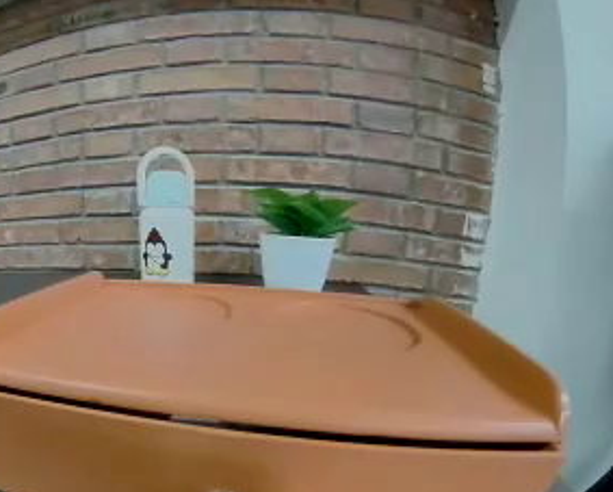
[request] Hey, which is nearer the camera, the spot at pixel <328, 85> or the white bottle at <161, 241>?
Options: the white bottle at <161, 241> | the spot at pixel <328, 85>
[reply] the white bottle at <161, 241>
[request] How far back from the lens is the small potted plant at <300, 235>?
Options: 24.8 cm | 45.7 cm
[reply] 45.7 cm
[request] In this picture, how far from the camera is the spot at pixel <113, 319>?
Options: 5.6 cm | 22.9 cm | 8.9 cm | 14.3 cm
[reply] 14.3 cm
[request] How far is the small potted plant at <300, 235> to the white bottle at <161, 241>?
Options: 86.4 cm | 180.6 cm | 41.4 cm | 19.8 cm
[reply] 19.8 cm
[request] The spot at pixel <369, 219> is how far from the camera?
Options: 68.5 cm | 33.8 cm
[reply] 68.5 cm
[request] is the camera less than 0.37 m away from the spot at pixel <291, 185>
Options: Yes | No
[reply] No
